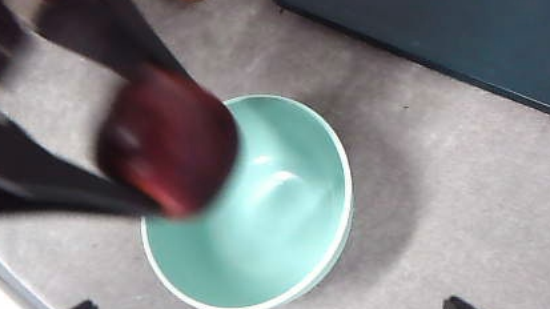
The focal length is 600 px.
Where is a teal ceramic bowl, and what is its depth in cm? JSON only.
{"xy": [273, 232], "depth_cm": 36.2}
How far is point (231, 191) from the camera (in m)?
0.381
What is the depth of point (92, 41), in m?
0.247
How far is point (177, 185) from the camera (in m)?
0.229
